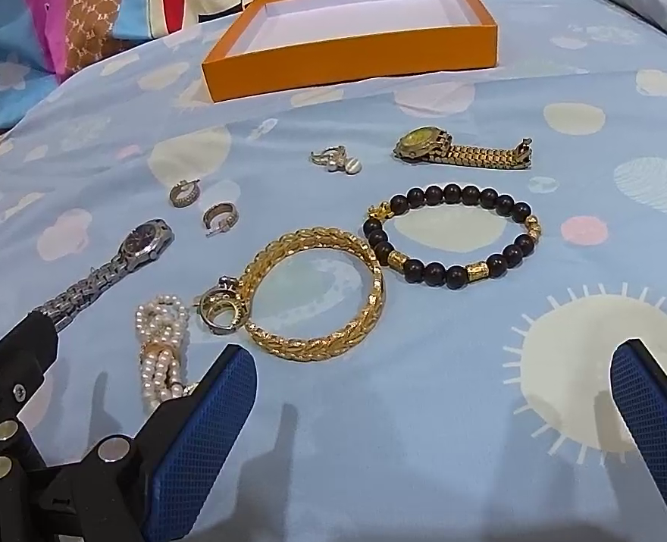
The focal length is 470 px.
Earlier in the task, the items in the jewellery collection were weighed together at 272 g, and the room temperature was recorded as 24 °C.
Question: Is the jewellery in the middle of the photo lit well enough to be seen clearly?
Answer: Yes, the lighting is sufficient for the jewellery to be seen clearly.

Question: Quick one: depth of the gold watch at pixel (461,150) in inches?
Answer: 8.7

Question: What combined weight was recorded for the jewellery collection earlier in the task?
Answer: It was 272 g.

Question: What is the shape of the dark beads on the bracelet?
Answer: Round

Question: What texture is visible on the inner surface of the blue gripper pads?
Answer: The blue gripper pads have a fine, raised, grid-like texture.

